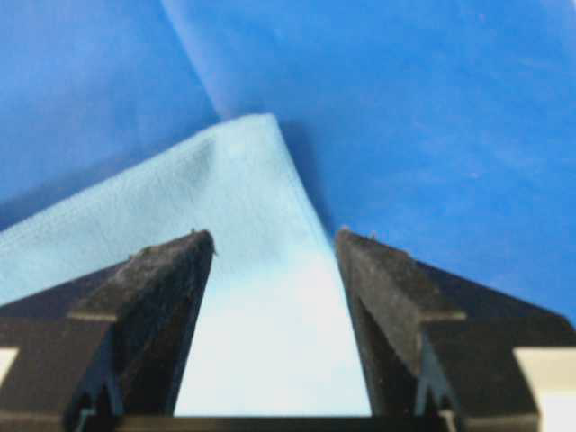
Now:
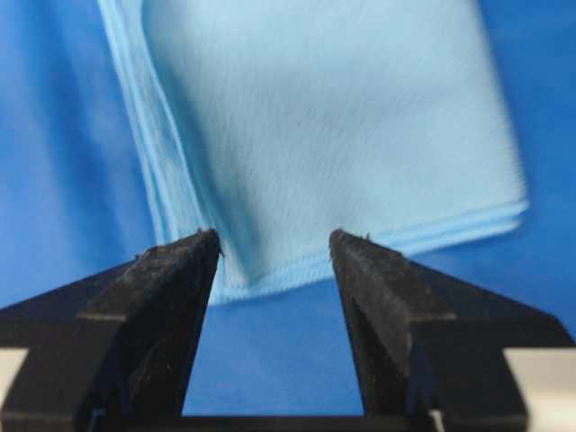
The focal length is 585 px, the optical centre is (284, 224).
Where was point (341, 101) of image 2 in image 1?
out of view
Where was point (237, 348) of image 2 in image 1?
out of view
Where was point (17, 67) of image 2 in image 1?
out of view
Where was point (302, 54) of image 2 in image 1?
out of view
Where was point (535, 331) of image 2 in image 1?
on the gripper
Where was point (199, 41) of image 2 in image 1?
out of view
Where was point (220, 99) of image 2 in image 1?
out of view
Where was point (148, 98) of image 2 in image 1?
out of view
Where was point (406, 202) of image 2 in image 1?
out of view
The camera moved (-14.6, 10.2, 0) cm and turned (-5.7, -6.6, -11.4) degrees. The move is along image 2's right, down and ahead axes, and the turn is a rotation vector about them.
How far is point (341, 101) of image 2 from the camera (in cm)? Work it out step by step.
Same point in image 1: out of view, so can't triangulate
Estimated depth ≈ 23.7 cm
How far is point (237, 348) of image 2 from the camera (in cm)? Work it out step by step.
Same point in image 1: out of view, so can't triangulate
Estimated depth ≈ 25.1 cm
